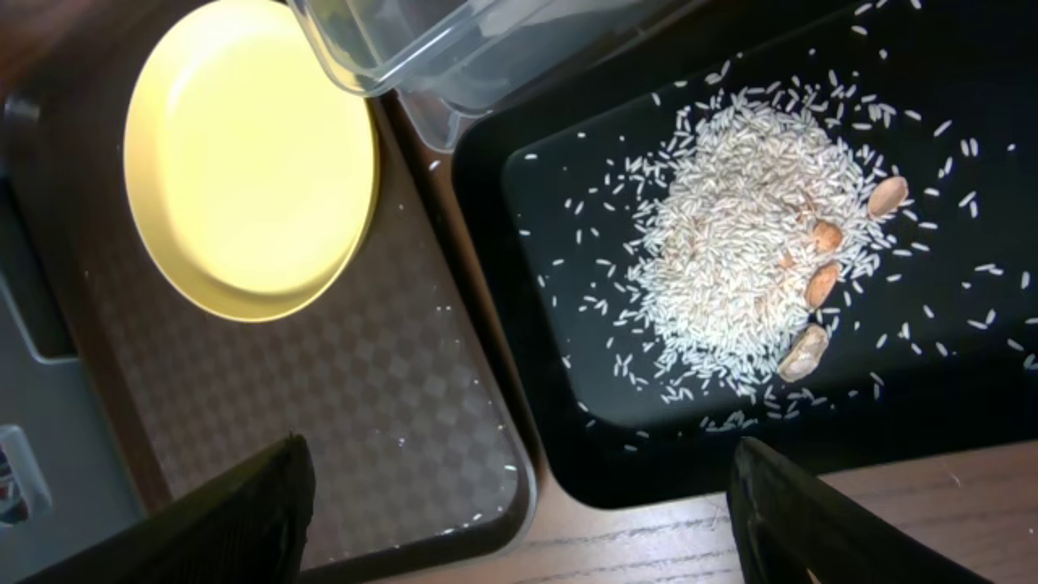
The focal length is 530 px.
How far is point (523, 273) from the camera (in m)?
0.28
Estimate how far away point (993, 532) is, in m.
0.22
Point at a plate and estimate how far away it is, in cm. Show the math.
Position in the image: (252, 154)
Opposite edges: (152, 51), (336, 277)
Apparent size = √((336 − 152)² + (277 − 51)²) = 291 px
True size ≈ 18.0 cm
Distance = focal length × true size ÷ apparent size = 530 × 18.0 ÷ 291 = 32.8 cm
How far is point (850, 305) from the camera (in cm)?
23.0
